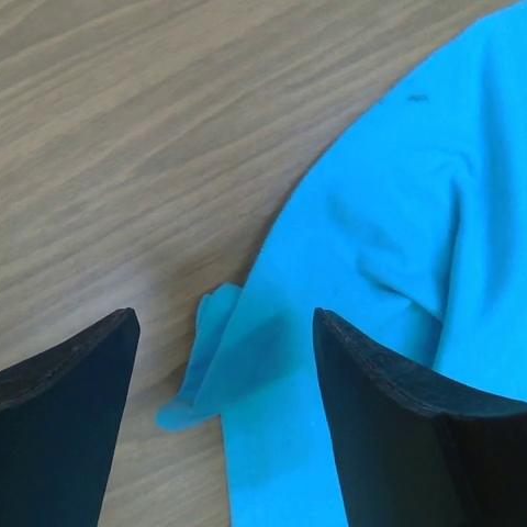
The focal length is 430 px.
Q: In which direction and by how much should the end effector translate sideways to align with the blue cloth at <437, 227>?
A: 9.2 cm right
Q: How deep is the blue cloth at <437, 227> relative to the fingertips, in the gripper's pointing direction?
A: 5.0 cm
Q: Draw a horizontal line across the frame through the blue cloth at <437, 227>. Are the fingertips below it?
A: yes
